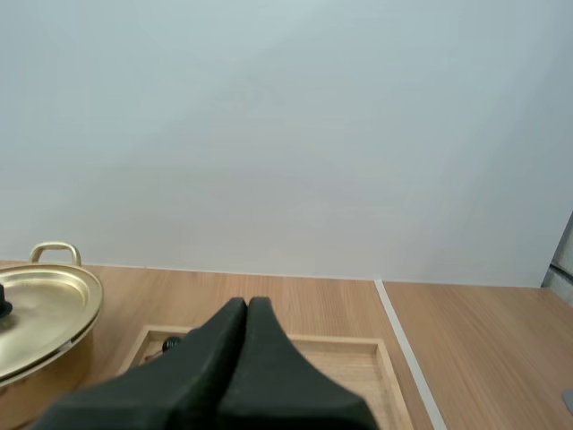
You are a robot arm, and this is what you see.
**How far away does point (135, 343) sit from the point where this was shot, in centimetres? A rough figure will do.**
About 35 centimetres.

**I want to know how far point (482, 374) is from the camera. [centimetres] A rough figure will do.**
About 37 centimetres.

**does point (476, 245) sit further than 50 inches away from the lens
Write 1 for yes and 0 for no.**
0

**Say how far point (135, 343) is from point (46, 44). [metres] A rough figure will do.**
About 0.35 metres.

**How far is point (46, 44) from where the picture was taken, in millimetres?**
About 394 millimetres.

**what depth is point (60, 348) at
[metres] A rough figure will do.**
About 0.27 metres.

